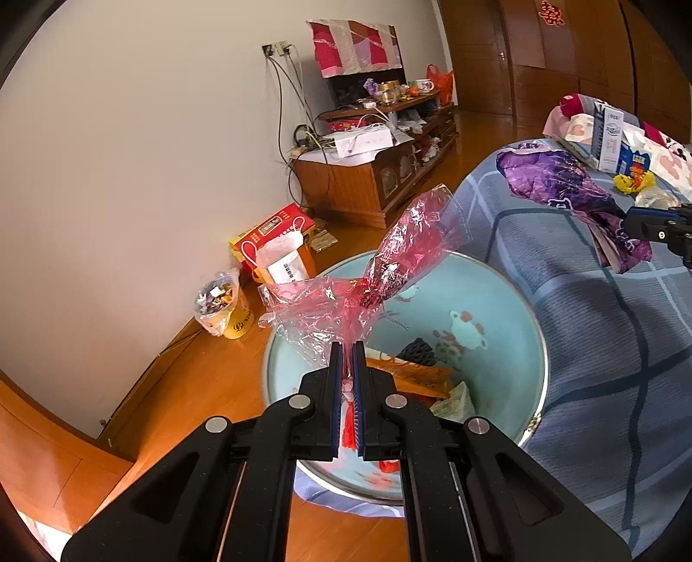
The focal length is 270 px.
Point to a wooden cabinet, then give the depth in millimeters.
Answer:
(368, 182), 1141 millimeters

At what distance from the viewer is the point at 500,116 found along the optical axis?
2741 millimetres

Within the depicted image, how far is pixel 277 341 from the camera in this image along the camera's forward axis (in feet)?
0.707

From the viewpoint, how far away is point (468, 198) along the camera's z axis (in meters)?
0.353

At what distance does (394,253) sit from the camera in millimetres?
139

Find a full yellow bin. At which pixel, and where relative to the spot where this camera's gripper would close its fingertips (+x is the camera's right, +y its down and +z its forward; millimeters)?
[225,309], offset (-447, 59, 781)

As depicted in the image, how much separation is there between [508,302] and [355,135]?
1.014 m

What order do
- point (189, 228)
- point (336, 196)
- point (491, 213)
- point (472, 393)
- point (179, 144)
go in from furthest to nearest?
point (336, 196), point (189, 228), point (179, 144), point (472, 393), point (491, 213)

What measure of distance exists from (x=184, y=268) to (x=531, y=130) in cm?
362.9

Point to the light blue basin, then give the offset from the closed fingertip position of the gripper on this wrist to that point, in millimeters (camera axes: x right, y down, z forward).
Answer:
(502, 294), offset (135, -26, 74)

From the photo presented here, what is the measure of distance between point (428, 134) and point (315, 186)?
0.892 meters

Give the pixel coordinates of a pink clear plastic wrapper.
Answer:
(389, 264)

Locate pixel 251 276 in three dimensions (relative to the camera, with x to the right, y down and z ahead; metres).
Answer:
(-0.450, -0.039, 1.201)

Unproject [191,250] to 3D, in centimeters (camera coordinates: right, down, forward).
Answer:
(-67.7, -14.9, 102.0)

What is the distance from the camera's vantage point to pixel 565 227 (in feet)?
0.680

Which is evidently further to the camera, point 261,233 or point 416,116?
point 416,116

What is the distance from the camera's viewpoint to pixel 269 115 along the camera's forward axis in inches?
43.05

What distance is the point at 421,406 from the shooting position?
0.074 meters

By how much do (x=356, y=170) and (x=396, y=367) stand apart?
3.362ft

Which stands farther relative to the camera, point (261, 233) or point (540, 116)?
point (540, 116)

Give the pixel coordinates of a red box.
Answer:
(277, 234)

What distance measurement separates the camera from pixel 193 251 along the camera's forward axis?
3.359ft
